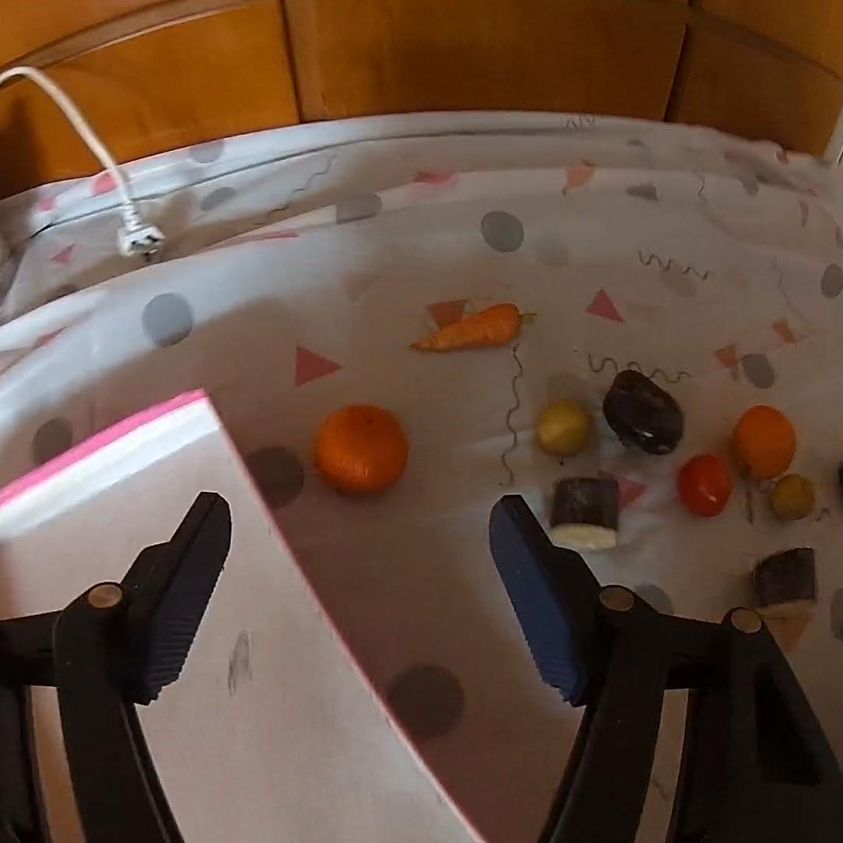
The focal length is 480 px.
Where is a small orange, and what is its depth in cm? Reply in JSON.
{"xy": [361, 449], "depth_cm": 18.7}
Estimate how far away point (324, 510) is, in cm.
20.1
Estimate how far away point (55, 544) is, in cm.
18.9
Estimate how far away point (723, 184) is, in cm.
29.9
